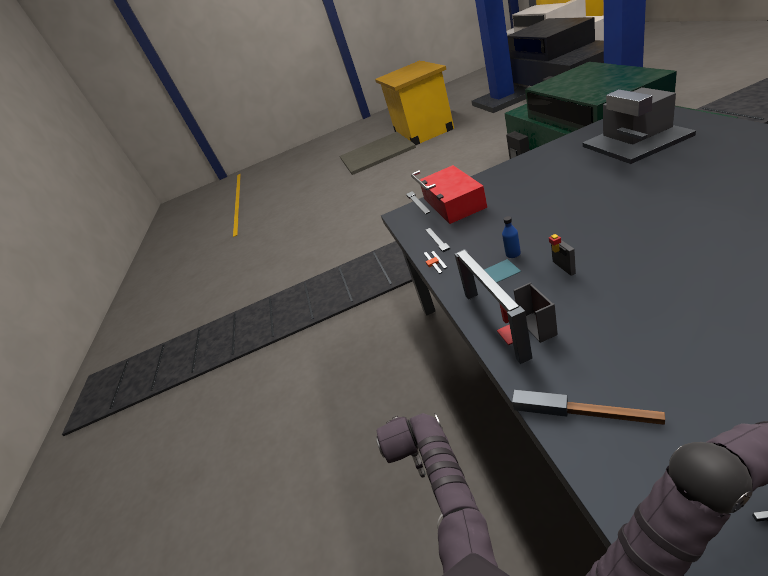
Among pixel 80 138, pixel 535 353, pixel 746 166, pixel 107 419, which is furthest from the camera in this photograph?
pixel 80 138

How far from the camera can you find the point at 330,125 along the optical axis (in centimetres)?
808.5

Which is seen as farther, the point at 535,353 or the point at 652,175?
the point at 652,175

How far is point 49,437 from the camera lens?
11.283ft

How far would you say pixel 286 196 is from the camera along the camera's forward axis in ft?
20.057

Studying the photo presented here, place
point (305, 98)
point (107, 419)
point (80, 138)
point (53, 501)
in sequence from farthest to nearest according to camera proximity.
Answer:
1. point (305, 98)
2. point (80, 138)
3. point (107, 419)
4. point (53, 501)

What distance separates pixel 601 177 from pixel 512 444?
1.498m

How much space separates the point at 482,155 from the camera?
505.3cm

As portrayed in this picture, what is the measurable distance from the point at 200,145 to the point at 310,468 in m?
6.949

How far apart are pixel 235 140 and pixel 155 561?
709.9 centimetres

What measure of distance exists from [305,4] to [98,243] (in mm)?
5054

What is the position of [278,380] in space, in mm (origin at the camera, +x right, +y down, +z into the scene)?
(-782, 685, 3097)

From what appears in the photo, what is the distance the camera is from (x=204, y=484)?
2578mm

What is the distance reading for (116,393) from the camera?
3557mm

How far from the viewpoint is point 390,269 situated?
12.199ft

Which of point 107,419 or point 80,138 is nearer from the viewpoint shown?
point 107,419

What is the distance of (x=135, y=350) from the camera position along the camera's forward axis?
4.081 meters

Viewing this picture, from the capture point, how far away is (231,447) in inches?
107.86

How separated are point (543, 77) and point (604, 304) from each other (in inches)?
199.73

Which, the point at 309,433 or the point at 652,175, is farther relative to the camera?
the point at 309,433

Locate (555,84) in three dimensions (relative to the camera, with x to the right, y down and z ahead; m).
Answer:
(1.552, -1.842, 3.783)

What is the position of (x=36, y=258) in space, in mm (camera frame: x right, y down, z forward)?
(-3518, -299, 4231)

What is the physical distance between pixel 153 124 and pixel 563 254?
7821 mm
